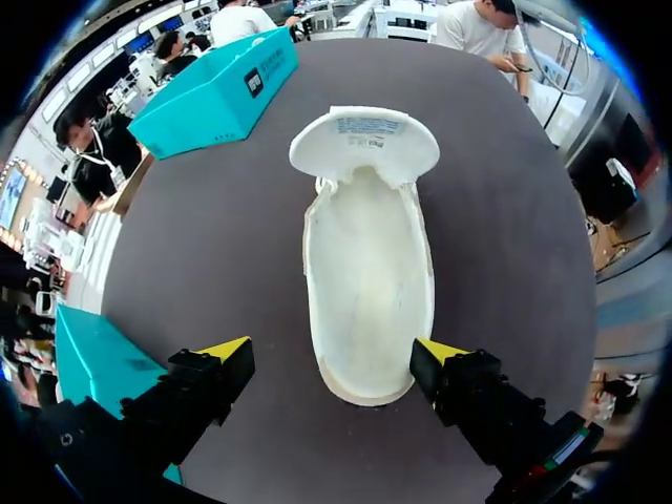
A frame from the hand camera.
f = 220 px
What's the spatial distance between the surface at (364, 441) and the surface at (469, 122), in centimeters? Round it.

50 centimeters

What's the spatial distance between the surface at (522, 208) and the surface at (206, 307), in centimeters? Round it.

45 centimeters

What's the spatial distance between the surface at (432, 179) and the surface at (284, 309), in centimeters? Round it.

25 centimeters

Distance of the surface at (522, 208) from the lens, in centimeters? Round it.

23 centimeters

